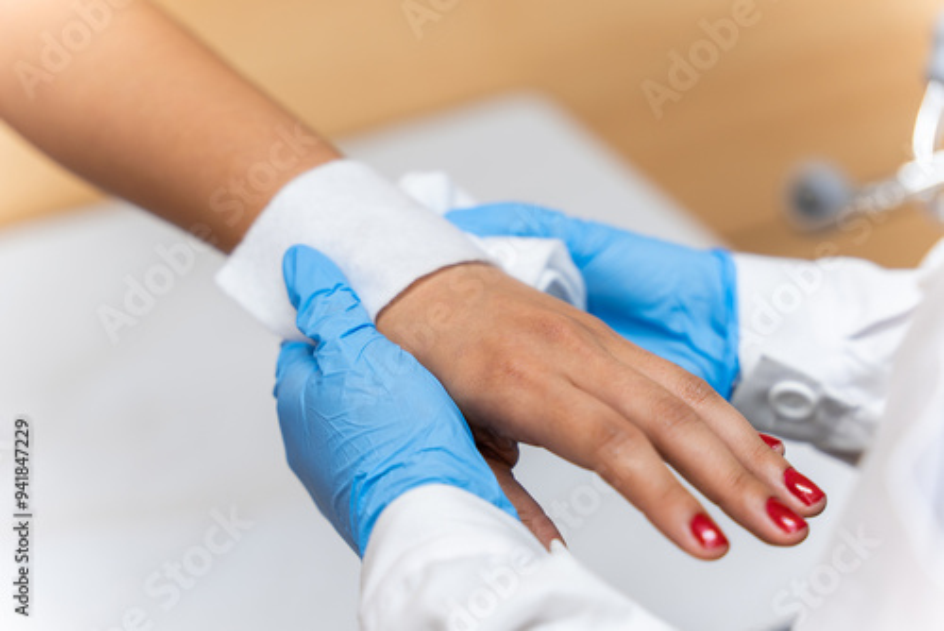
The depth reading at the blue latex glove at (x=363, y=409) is 65.9 centimetres.
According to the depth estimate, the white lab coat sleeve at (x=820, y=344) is 78.8 centimetres from the camera.
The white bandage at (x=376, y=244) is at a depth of 73.1 centimetres.
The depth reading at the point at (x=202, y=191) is 77.3 centimetres.
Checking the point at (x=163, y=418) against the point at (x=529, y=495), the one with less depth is the point at (x=529, y=495).
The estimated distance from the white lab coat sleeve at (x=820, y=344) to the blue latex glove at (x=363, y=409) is 25.7 centimetres.
